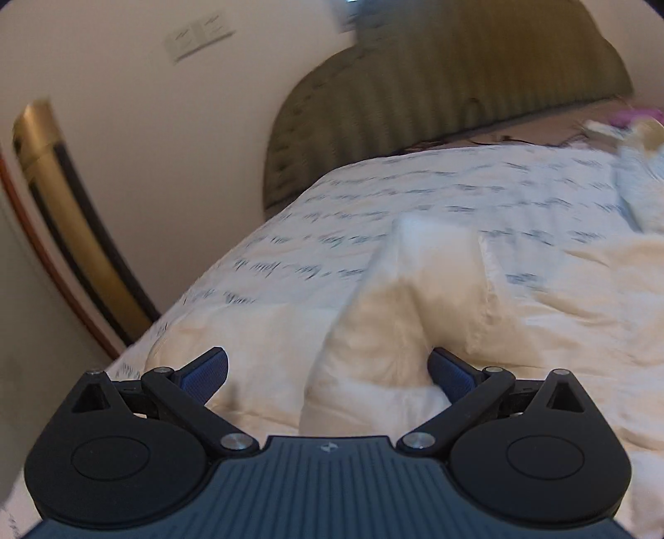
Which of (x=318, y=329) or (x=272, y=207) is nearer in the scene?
(x=318, y=329)

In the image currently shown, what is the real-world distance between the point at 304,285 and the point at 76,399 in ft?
0.886

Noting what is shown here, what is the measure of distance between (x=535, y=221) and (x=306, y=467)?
335 millimetres

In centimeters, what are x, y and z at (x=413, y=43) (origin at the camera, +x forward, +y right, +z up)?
(66.2, 24.0, 64.8)

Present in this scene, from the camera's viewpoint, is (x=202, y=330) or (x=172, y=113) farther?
(x=172, y=113)

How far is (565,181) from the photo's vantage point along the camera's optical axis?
1.032 feet

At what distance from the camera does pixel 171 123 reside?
668 millimetres

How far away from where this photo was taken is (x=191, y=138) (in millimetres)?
698

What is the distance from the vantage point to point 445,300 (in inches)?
5.39

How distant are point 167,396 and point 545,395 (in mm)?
109

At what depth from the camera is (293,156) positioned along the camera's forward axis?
0.749 m

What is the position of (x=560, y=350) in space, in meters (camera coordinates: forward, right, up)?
(0.160, 0.155, -0.049)

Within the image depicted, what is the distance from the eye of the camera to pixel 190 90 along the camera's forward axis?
2.112 feet

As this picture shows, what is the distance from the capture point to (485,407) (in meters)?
0.071

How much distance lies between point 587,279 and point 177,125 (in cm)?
87.1

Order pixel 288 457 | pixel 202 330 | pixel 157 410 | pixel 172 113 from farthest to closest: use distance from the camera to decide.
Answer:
pixel 172 113 → pixel 202 330 → pixel 157 410 → pixel 288 457

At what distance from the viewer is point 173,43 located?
57.2 centimetres

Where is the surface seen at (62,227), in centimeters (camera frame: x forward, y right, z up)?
(50.5, -59.9, 11.0)

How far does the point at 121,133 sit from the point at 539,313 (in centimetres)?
93.0

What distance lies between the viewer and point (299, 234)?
43.6cm

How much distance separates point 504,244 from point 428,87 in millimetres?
687

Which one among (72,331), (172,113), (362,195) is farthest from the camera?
(72,331)

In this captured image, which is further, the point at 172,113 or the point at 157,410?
the point at 172,113
